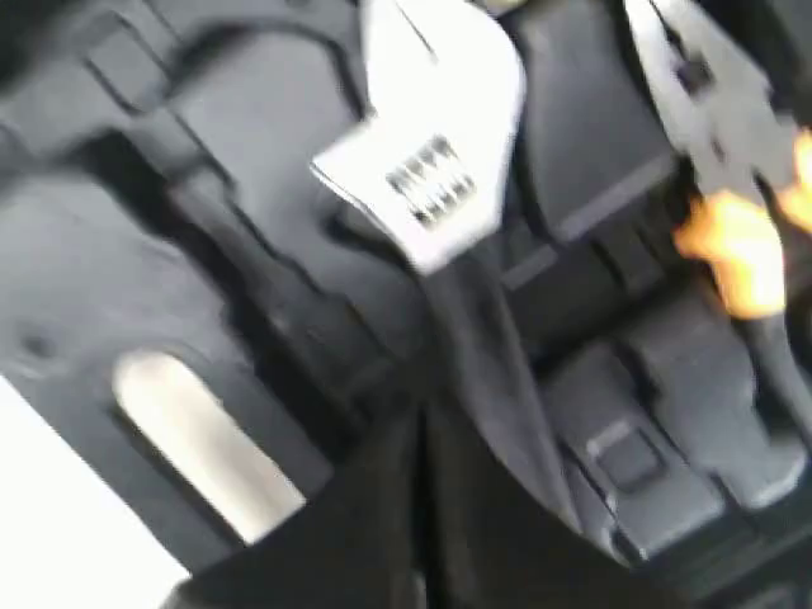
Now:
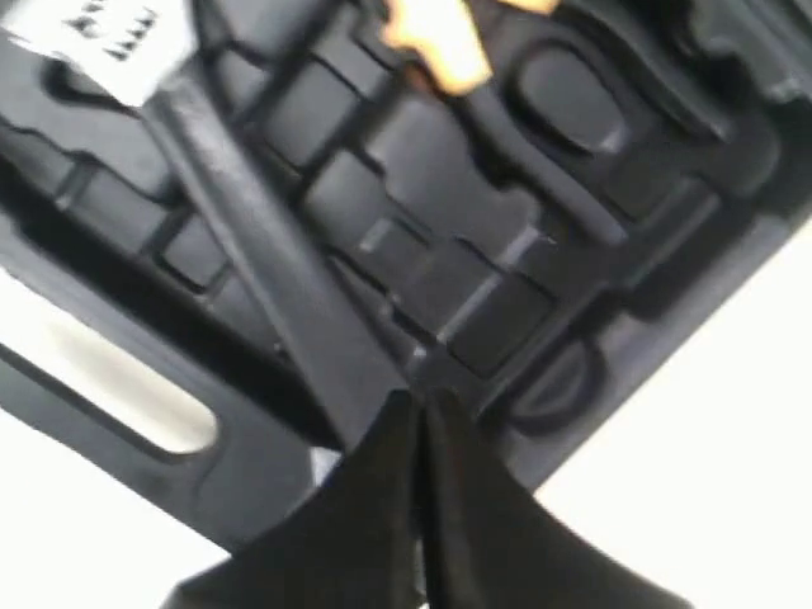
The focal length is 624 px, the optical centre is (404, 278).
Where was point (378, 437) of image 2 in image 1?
on the gripper
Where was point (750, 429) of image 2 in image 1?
out of view
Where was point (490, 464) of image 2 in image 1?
on the gripper
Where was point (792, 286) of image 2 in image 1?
out of view
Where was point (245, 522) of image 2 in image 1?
out of view
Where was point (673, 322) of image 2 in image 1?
out of view
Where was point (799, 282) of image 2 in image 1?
out of view
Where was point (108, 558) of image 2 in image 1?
out of view
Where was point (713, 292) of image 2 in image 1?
out of view
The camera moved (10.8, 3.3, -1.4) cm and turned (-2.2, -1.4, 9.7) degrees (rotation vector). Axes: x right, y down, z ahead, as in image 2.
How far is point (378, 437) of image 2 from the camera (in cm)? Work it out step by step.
In image 1: it moves with the camera, so can't triangulate
Depth by eye ≈ 9.5 cm
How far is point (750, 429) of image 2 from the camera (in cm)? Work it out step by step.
In image 1: out of view, so can't triangulate
Depth by eye ≈ 22.1 cm
